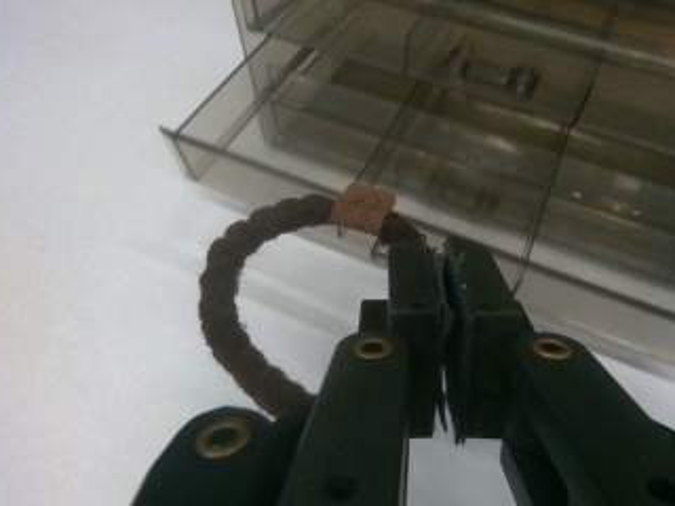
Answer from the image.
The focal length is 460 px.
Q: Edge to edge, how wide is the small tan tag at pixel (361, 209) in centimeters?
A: 1.2 centimeters.
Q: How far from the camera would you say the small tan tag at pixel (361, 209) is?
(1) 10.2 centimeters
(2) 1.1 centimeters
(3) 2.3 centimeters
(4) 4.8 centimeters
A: (1)
